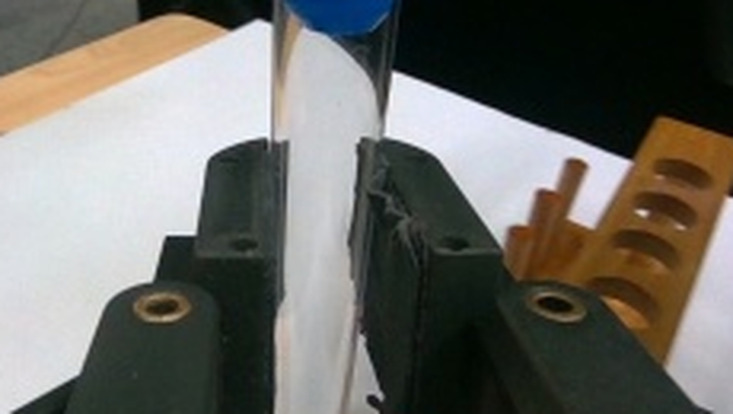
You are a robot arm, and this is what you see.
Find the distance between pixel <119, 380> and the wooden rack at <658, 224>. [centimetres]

23.9

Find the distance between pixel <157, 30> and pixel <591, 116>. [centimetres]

62.6

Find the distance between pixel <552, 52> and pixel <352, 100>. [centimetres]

95.7

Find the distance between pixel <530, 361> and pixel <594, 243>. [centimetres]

19.4

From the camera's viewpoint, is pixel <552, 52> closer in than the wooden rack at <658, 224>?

no

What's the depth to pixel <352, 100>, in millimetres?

71

